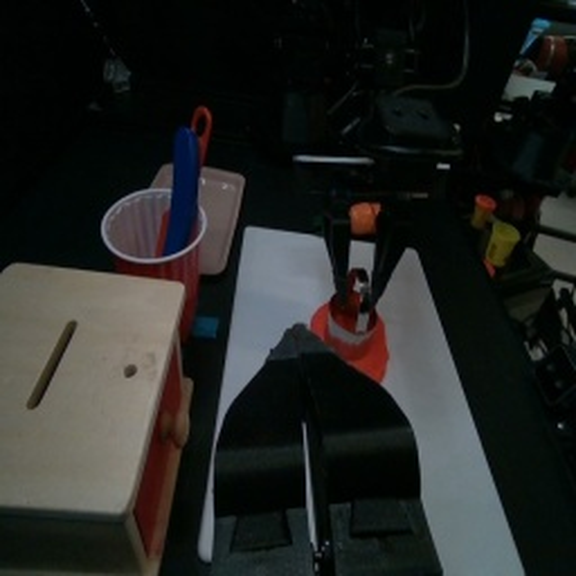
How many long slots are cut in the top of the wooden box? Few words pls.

Just one

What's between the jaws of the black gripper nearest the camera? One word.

Nothing

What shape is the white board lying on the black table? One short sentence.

The white board is a long rectangle.

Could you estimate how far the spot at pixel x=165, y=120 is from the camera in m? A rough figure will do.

~0.73 meters

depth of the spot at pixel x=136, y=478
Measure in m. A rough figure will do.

~0.21 meters

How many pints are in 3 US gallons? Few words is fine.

24 US pints

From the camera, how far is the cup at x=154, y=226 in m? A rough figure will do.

~0.39 meters

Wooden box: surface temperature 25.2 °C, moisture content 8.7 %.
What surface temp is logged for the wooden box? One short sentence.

The wooden box's surface temperature is logged as 25.2 °C.

